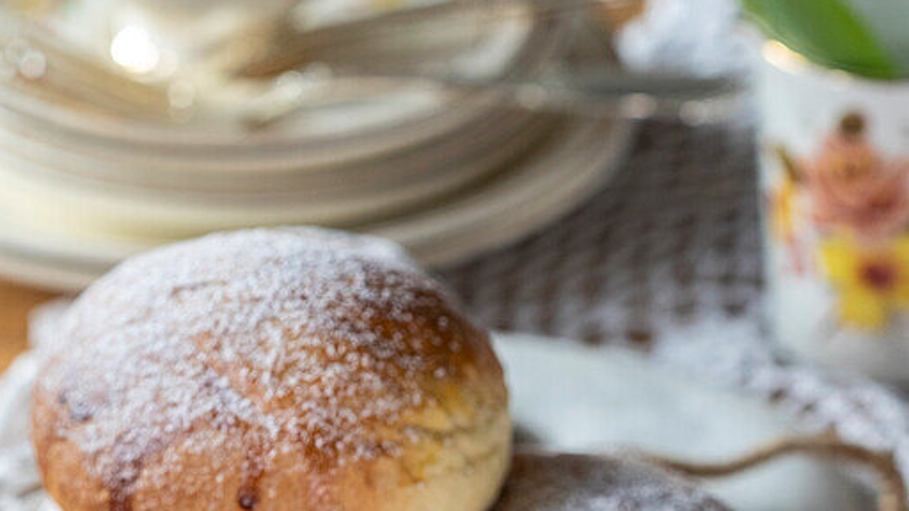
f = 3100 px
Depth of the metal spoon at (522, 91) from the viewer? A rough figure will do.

0.68 m

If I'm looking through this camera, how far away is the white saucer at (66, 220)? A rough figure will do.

0.67 m

